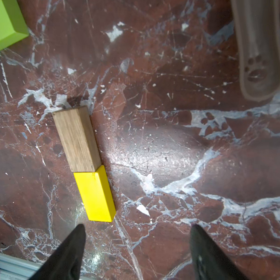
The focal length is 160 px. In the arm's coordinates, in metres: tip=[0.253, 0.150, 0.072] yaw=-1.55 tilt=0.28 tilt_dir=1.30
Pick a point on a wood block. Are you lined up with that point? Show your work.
Wood block: pixel (76, 140)
Where the gripper would land: (156, 170)
Gap right in the image ≈ -0.074 m
Gap up in the image ≈ 0.027 m
Image right, in the arm's axes = (cos(yaw), sin(yaw)) = (cos(-1.55), sin(-1.55)) = (0.021, -1.000)
Image up, in the arm's axes = (-sin(yaw), cos(yaw)) = (1.000, 0.021)
Move = gap right × image right + gap up × image up = -0.074 × (0.021, -1.000) + 0.027 × (1.000, 0.021) = (0.025, 0.075) m
Target = tip + move = (0.253, 0.150) + (0.025, 0.075) = (0.278, 0.225) m
Distance to move = √(0.025² + 0.075²) = 0.079 m
Lined up (within 0.02 m)? 0.079 ≥ 0.02, so no
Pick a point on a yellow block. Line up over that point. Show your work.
Yellow block: pixel (95, 193)
Where the gripper would land: (156, 170)
Gap right in the image ≈ -0.061 m
Gap up in the image ≈ -0.028 m
Image right, in the arm's axes = (cos(yaw), sin(yaw)) = (cos(-1.55), sin(-1.55)) = (0.021, -1.000)
Image up, in the arm's axes = (-sin(yaw), cos(yaw)) = (1.000, 0.021)
Move = gap right × image right + gap up × image up = -0.061 × (0.021, -1.000) + (-0.028) × (1.000, 0.021) = (-0.029, 0.060) m
Target = tip + move = (0.253, 0.150) + (-0.029, 0.060) = (0.224, 0.210) m
Distance to move = √((-0.029)² + 0.060²) = 0.067 m
Already lined up (within 0.02 m)? 0.067 ≥ 0.02, so no
